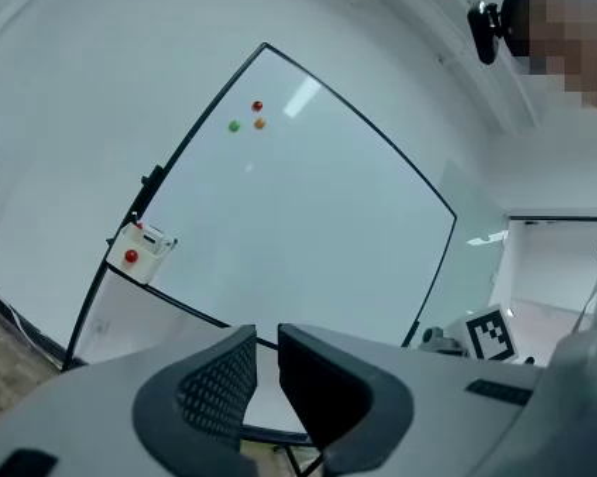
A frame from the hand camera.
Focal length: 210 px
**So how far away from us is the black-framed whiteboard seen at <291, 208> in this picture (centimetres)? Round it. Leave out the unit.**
66

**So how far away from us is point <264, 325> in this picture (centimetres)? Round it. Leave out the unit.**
66

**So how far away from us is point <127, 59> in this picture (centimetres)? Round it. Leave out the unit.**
65

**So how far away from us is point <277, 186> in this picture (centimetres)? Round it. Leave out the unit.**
64

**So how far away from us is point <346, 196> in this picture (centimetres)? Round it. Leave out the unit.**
74

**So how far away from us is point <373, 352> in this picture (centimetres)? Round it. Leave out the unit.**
8

